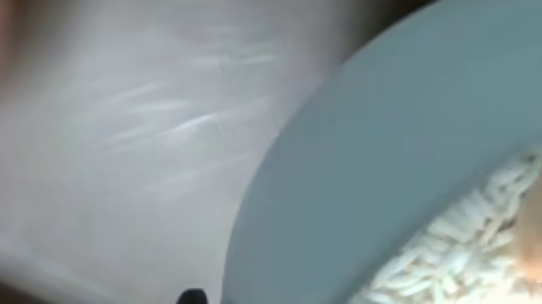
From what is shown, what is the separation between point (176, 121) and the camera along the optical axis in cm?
16.0

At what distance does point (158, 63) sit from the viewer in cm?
15.3

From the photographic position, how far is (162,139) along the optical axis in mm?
163

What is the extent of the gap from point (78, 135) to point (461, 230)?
0.10 m

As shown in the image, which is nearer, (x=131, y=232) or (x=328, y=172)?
(x=328, y=172)

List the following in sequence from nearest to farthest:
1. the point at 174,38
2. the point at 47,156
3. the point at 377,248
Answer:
the point at 377,248
the point at 174,38
the point at 47,156

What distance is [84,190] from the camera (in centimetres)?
17.4

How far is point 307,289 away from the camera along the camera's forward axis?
0.07m

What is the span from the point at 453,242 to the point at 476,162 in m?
0.07

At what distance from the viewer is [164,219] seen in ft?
0.57

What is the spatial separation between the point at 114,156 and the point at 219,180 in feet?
0.10

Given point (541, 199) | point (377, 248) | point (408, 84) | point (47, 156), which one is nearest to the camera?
point (377, 248)

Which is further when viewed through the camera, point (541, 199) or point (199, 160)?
point (199, 160)

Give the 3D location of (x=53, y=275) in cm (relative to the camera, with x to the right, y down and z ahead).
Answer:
(-6.7, 3.8, 19.1)

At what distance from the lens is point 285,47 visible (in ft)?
0.48

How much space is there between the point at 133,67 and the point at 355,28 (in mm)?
55

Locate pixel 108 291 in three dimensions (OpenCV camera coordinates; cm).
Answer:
(-4.9, 4.2, 19.0)

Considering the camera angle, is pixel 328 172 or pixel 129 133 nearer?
pixel 328 172

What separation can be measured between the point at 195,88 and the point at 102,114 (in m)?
0.03

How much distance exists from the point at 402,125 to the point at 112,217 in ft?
0.39

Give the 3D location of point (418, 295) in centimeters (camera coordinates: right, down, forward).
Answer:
(2.8, 2.8, 12.9)

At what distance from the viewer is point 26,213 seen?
7.13 inches

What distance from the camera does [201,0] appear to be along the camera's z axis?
0.14m
